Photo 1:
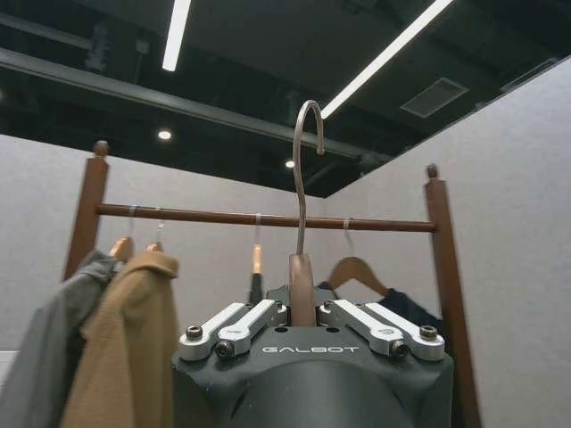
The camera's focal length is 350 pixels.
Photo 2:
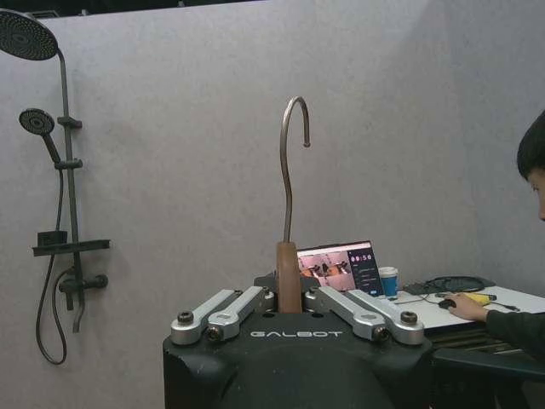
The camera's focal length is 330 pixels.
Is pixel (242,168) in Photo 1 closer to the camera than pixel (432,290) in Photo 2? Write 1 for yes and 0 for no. 0
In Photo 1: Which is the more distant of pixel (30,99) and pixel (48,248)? Pixel (30,99)
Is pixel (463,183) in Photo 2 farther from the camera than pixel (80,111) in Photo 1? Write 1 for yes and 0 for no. 0
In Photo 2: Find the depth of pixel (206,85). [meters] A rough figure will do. 1.6 m
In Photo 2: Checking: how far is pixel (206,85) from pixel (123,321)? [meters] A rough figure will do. 1.1 m
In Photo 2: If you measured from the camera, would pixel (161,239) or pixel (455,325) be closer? Pixel (455,325)
